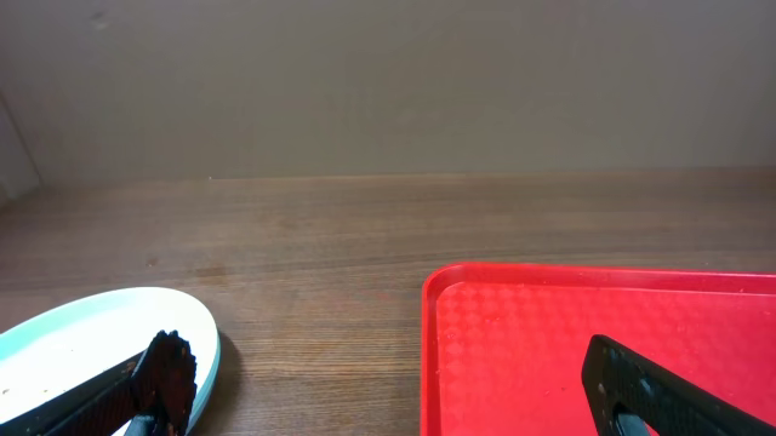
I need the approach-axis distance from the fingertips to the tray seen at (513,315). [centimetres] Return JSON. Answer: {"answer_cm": 19.9}
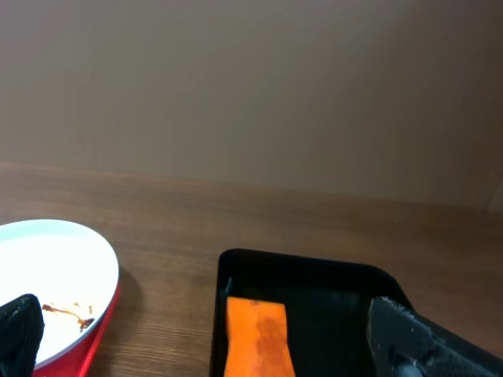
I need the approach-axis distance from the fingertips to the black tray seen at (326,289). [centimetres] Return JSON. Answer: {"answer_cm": 21.7}
